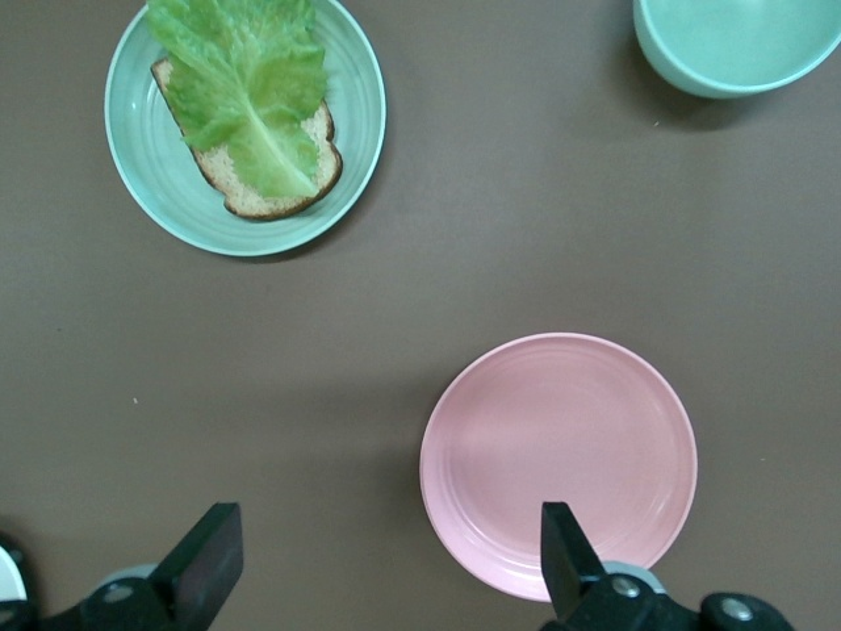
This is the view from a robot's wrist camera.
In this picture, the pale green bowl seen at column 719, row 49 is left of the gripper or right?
right
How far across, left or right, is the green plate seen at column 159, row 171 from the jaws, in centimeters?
left by 18.6 centimeters
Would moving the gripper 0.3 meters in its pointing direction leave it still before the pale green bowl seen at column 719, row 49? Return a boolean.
false
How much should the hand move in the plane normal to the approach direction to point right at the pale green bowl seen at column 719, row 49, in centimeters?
right by 21.6 centimeters, then up by 23.5 centimeters
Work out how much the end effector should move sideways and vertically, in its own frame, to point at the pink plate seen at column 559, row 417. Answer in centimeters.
right by 11.2 centimeters, then down by 3.0 centimeters
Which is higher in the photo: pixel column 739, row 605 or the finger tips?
the finger tips
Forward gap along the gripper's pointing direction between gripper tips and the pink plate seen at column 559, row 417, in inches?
8.6 inches
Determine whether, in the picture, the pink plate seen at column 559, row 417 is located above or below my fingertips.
above
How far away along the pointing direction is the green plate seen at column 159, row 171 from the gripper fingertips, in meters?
0.224 meters
